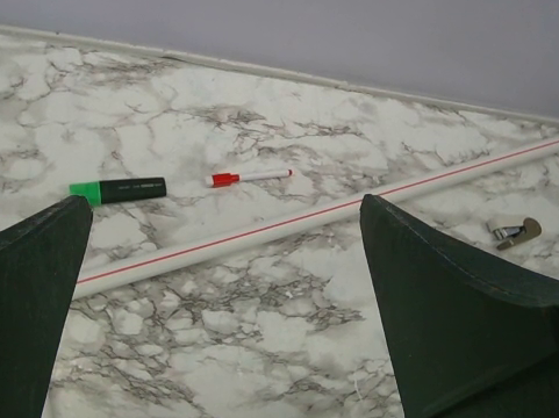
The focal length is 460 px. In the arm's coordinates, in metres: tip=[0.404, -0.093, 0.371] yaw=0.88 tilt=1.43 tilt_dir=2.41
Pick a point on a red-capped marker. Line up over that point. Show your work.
Red-capped marker: at (220, 180)
Spot straight below the gripper: (149, 352)
Error right in the image ~ 0.062 m
Error up in the image ~ 0.190 m
Image right, in the arm's axes = (cos(yaw), sin(yaw)) = (cos(0.88), sin(0.88)) = (0.637, 0.771)
Image up, in the arm's axes = (-sin(yaw), cos(yaw)) = (-0.771, 0.637)
Move = error right * image right + error up * image up = 0.062 * (0.637, 0.771) + 0.190 * (-0.771, 0.637) = (-0.107, 0.169) m
New position = tip + move = (0.404, -0.093) + (-0.107, 0.169) = (0.297, 0.076) m
Distance to move = sqrt((-0.107)**2 + 0.169**2) = 0.200 m
Lined up before moving (within 0.02 m)? 0.200 >= 0.02, so no
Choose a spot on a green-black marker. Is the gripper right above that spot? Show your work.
Green-black marker: at (106, 192)
Spot straight below the gripper: (149, 352)
Error right in the image ~ -0.064 m
Error up in the image ~ 0.160 m
Image right, in the arm's axes = (cos(yaw), sin(yaw)) = (cos(0.88), sin(0.88)) = (0.637, 0.771)
Image up, in the arm's axes = (-sin(yaw), cos(yaw)) = (-0.771, 0.637)
Move = error right * image right + error up * image up = -0.064 * (0.637, 0.771) + 0.160 * (-0.771, 0.637) = (-0.164, 0.053) m
New position = tip + move = (0.404, -0.093) + (-0.164, 0.053) = (0.240, -0.040) m
Distance to move = sqrt((-0.164)**2 + 0.053**2) = 0.172 m
Lined up (within 0.02 m)? 0.172 >= 0.02, so no
